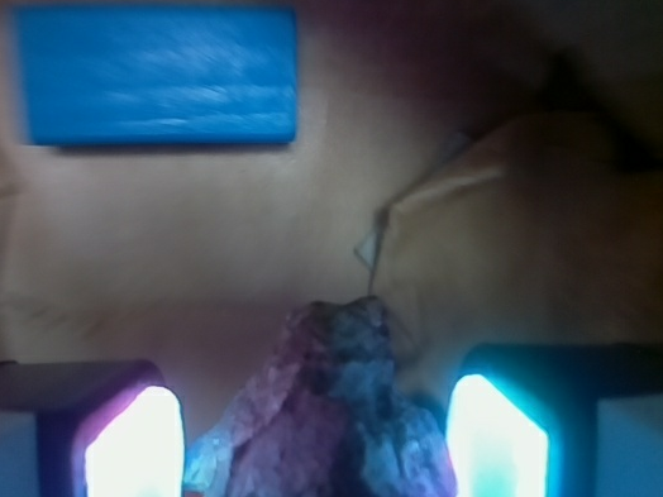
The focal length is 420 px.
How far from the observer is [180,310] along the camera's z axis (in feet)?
0.378

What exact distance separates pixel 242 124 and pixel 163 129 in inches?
0.72

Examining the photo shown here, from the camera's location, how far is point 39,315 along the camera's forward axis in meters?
0.106

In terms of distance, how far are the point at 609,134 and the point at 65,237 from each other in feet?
0.548

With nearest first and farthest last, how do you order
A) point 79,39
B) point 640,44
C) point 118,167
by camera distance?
point 79,39, point 118,167, point 640,44

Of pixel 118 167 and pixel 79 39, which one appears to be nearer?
pixel 79 39

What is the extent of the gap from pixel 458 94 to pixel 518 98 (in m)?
0.019

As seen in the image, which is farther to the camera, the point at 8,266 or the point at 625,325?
the point at 625,325

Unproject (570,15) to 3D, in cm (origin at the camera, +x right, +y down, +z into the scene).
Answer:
(7.2, -7.0, 12.2)

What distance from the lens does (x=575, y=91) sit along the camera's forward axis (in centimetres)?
12.8

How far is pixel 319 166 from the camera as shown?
4.64 inches

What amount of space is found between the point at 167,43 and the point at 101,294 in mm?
68

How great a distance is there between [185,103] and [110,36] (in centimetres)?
2.2

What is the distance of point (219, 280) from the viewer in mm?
117

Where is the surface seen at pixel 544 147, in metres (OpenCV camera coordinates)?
(0.066, -0.031, 0.130)

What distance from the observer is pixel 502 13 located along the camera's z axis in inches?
4.66

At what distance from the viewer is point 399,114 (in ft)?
0.394

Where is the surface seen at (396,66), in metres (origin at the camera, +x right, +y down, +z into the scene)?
(0.019, -0.051, 0.117)

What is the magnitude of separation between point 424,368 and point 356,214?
0.054 meters

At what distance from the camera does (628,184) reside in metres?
0.140

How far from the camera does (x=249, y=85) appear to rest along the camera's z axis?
0.096 metres

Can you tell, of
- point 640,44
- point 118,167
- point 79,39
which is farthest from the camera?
point 640,44

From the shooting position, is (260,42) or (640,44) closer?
(260,42)
